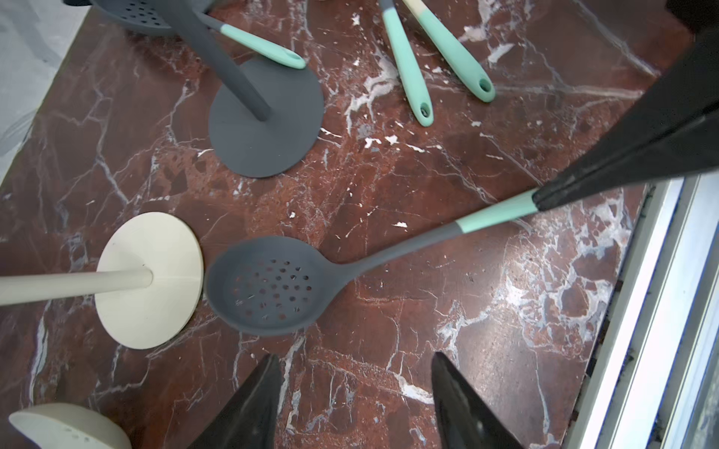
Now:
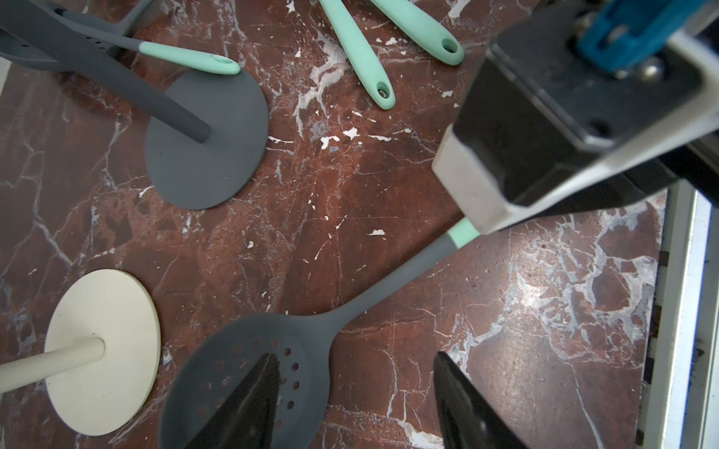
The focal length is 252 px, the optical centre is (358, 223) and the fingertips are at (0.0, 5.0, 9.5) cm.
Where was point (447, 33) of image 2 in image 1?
[484, 74]
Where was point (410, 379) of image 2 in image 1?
[409, 344]
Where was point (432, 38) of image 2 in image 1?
[471, 75]
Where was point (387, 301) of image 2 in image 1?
[400, 279]
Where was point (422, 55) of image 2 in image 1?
[461, 87]
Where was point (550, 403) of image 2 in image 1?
[514, 378]
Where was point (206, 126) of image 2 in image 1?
[268, 107]
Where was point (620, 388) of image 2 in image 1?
[568, 374]
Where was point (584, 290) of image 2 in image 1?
[555, 298]
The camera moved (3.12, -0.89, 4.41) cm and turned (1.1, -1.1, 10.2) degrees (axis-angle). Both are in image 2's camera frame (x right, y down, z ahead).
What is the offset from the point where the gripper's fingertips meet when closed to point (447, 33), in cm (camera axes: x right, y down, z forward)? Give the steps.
Same point in image 1: (484, 74)
Lens distortion: small
Without the rotation = (484, 74) rotated by (-1.1, 1.1, -10.2) degrees = (461, 59)
Shift in y = 59 - 33 = 26 px
Pixels from centre = 59 - 223 = -164 px
Depth = (focal length · move down - pixels from centre · move ahead) / shift = (252 · (-0.89) - (-164) · 4.41) / 26 = (-224.28 - (-723.24)) / 26 = 498.96 / 26 = 19.2 cm
Right of the camera ≈ 6.8 cm
Down from the camera ≈ -13.5 cm
Offset = (right, down, depth) - fingertips = (6.8, -13.5, 19.2) - (0.0, 5.0, 9.5) = (6.8, -18.5, 9.7) cm
Between the fingers? no
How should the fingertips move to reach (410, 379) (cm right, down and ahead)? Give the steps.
Same point in image 1: (409, 344)
Lens distortion: small
Without the rotation = (409, 344) rotated by (-1.1, 1.1, -10.2) degrees = (436, 339)
Shift in y = 339 - 379 = -40 px
Pixels from centre = 339 - 223 = 116 px
Depth = (focal length · move down - pixels from centre · move ahead) / shift = (252 · (-0.89) - 116 · 4.41) / (-40) = (-224.28 - 511.56) / (-40) = -735.84 / (-40) = 18.4 cm
Right of the camera ≈ 3.8 cm
Down from the camera ≈ 10.7 cm
Offset = (right, down, depth) - fingertips = (3.8, 10.7, 18.4) - (0.0, 5.0, 9.5) = (3.8, 5.7, 8.9) cm
Between the fingers? no
